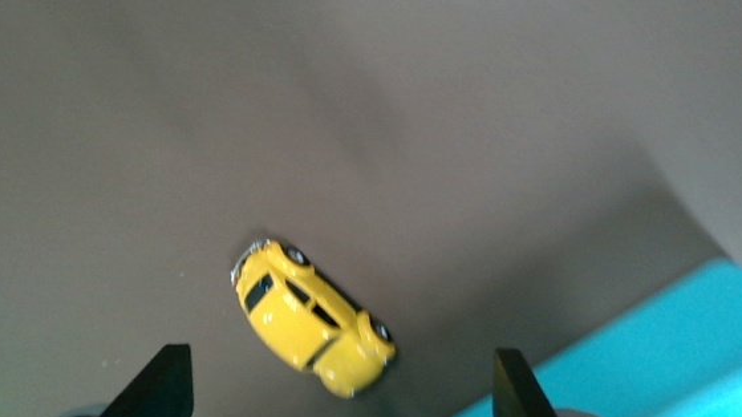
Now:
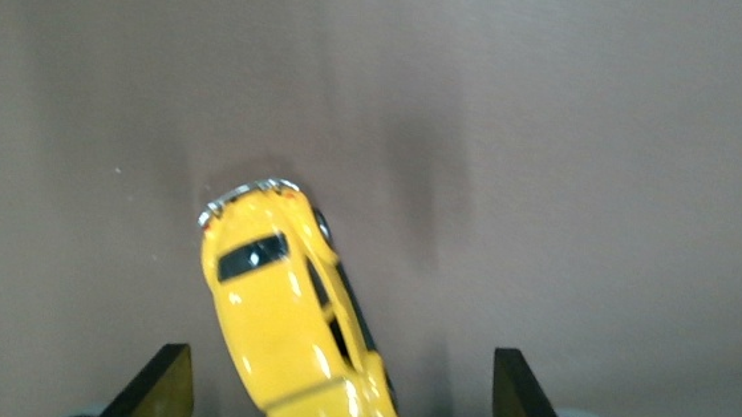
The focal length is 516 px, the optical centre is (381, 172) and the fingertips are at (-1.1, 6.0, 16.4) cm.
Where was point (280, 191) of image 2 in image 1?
[262, 248]
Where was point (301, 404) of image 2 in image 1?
[324, 358]
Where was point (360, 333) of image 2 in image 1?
[345, 304]
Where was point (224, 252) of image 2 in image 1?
[247, 294]
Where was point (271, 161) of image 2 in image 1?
[254, 230]
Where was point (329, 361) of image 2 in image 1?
[325, 329]
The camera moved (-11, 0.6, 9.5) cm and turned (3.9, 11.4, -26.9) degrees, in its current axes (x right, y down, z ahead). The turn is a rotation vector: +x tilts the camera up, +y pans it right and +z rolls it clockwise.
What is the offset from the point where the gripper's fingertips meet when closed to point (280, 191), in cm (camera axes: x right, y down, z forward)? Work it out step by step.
Match in image 1: (262, 248)
Lens distortion: small
Corrected for the turn = (262, 248) rotated by (-3.9, -11.4, 26.9) degrees = (117, 197)
Shift in x = 117 − 280 = -163 px
Pixels from centre = 117 − 381 = -264 px
Depth = (focal length × move right − pixels from centre × move ahead) / shift = (516 × (-11) − (-264) × 9.5) / (-163) = (-5676 − (-2508)) / (-163) = -3168 / (-163) = 19.4 cm
Right of the camera = (x − centre x) × depth / focal length = (280 − 381) × 19.4 / 516 = -3.8 cm
Down from the camera = (y − centre y) × depth / focal length = (191 − 172) × 19.4 / 516 = 0.7 cm
From the fingertips = (right, down, depth) − fingertips = (-3.8, 0.7, 19.4) − (-1.1, 6.0, 16.4) = (-2.7, -5.3, 3.0) cm
Between the fingers? no
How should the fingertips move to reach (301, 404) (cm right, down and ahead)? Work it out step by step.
Match in image 1: (324, 358)
Lens distortion: small
Corrected for the turn = (324, 358) rotated by (-3.9, -11.4, 26.9) degrees = (122, 335)
Shift in x = 122 − 301 = -179 px
Pixels from centre = 122 − 381 = -259 px
Depth = (focal length × move right − pixels from centre × move ahead) / shift = (516 × (-11) − (-259) × 9.5) / (-179) = (-5676 − (-2460.5)) / (-179) = -3215.5 / (-179) = 18.0 cm
Right of the camera = (x − centre x) × depth / focal length = (301 − 381) × 18.0 / 516 = -2.8 cm
Down from the camera = (y − centre y) × depth / focal length = (404 − 172) × 18.0 / 516 = 8.1 cm
From the fingertips = (right, down, depth) − fingertips = (-2.8, 8.1, 18.0) − (-1.1, 6.0, 16.4) = (-1.7, 2.1, 1.6) cm
Between the fingers? no
